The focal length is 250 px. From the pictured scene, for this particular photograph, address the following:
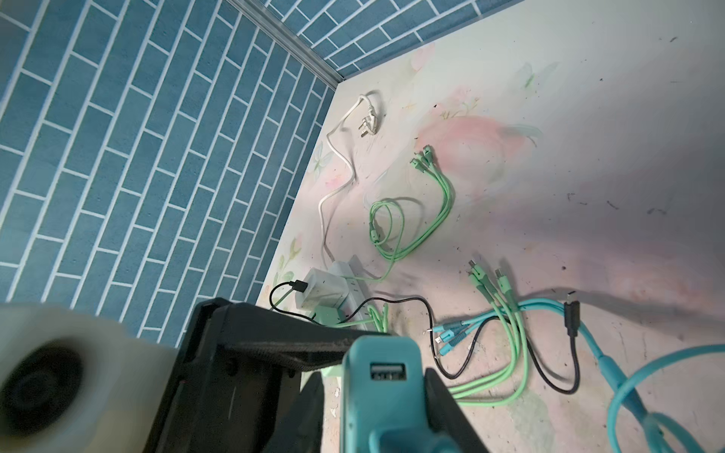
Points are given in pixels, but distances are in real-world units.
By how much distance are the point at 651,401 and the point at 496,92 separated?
0.315 m

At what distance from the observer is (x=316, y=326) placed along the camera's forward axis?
0.394 feet

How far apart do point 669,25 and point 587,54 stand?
0.054m

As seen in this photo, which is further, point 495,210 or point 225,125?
point 225,125

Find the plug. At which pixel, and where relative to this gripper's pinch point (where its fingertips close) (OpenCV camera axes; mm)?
(382, 395), offset (5, -3, -13)

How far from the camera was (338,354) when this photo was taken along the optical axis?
0.138 meters

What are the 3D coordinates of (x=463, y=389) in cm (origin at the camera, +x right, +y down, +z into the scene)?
(9.4, 14.1, 25.2)

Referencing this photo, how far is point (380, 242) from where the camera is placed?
1.287 ft

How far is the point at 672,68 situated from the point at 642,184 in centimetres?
9.6

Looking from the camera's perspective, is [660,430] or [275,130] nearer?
[660,430]

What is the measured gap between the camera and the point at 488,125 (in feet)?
1.043

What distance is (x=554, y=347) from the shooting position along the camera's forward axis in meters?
0.212

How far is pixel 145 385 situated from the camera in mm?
103

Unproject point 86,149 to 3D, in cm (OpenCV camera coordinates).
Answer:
(-53.9, -15.7, 48.7)

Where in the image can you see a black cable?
(572,313)

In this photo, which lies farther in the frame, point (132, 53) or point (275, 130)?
point (275, 130)

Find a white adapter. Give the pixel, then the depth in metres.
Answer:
[321,290], 0.349 metres

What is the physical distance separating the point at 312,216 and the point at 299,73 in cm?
39.4

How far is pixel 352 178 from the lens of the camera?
1.654ft

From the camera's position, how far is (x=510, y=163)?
0.284 m
